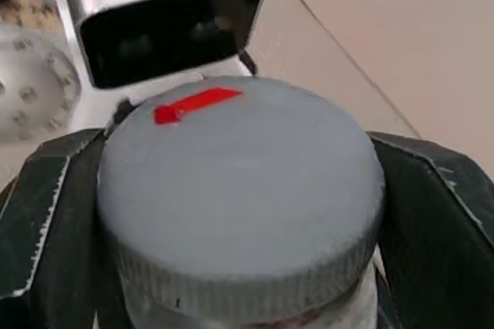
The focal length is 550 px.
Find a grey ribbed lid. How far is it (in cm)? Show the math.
Pixel: (242, 207)
Endpoints: (99, 199), (382, 199)
Span in the image = 382 - 99 = 283 px
Physical span: about 4.3 cm
Distance from the camera = focal length * physical span / span in the image = 550 * 4.3 / 283 = 8.4 cm
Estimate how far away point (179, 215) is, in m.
0.08
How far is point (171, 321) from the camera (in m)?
0.08
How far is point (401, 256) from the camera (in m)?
0.08
